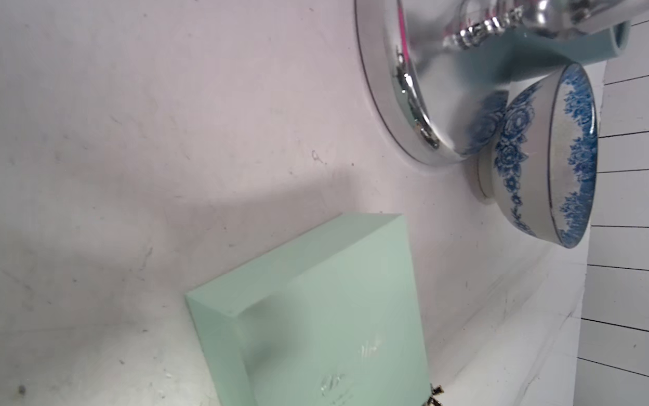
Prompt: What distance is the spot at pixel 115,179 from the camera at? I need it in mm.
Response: 106

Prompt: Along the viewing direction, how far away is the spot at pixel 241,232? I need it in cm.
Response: 14.0

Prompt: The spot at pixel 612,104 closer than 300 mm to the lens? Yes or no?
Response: No

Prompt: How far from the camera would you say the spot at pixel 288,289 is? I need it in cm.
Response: 11.3

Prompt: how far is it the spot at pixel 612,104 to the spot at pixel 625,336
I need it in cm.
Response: 34.6

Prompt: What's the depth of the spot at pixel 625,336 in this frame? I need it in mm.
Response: 590

